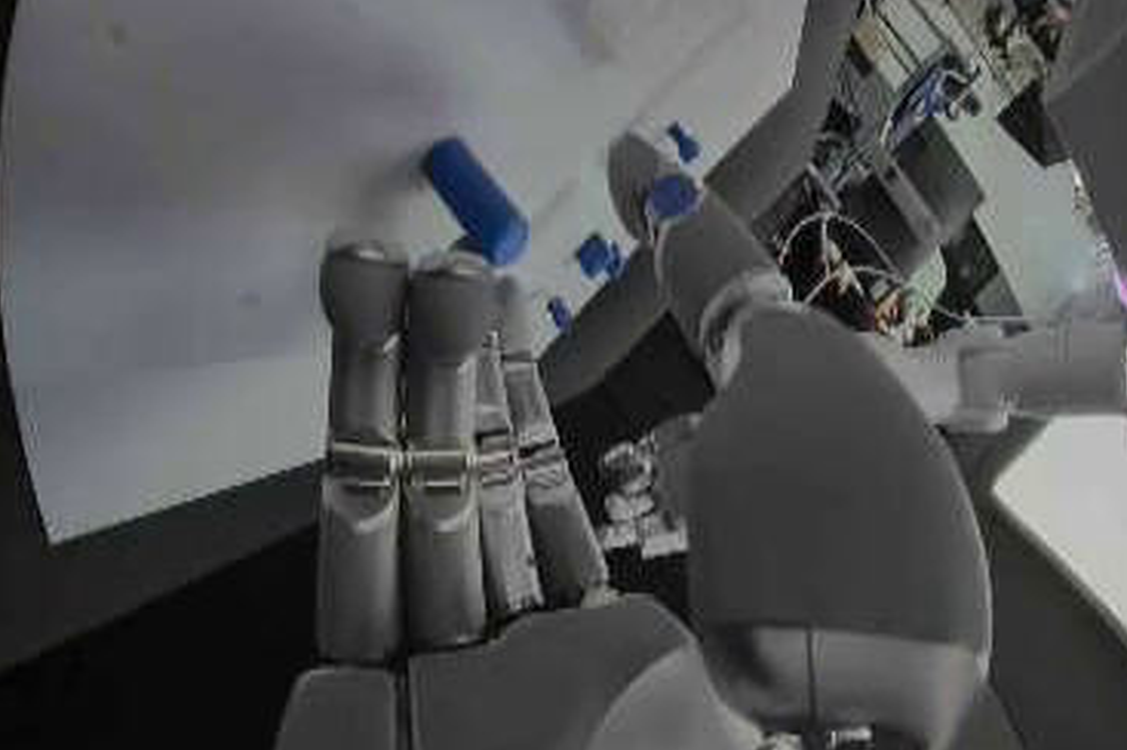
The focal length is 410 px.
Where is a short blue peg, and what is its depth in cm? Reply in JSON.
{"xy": [468, 201], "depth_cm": 11.7}
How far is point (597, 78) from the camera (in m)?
0.162
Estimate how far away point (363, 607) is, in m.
0.069
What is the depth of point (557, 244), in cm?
25.6
